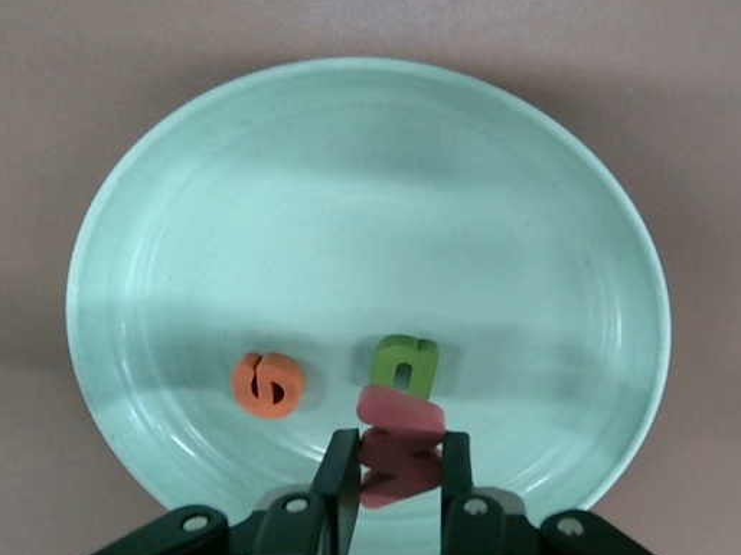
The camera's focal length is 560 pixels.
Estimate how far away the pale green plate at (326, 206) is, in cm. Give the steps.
Physical span: about 18.8 cm
Edge pixels: (68, 289), (665, 289)
Span in pixels = 665 - 68 = 597 px
Depth = focal length * physical span / span in pixels = 560 * 18.8 / 597 = 17.6 cm
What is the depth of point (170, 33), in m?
0.174
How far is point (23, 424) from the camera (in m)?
0.229
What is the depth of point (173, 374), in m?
0.208
